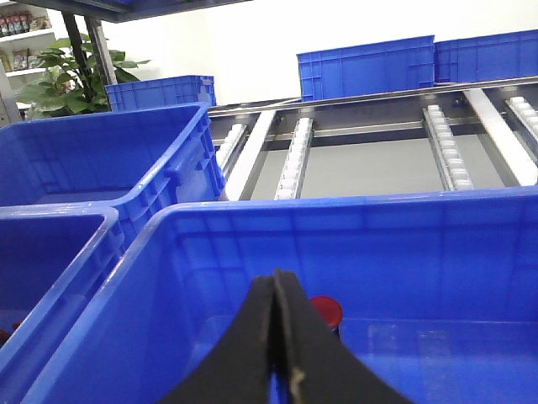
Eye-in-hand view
Prompt: Could you tell me the side and height adjustment to line the gripper up with the red button? Use centimeters.
Response: 5.5cm right and 16.1cm down.

Prompt: Going 9cm along the direction the fingers point: short of the red button still? (yes/no)
Response: Yes.

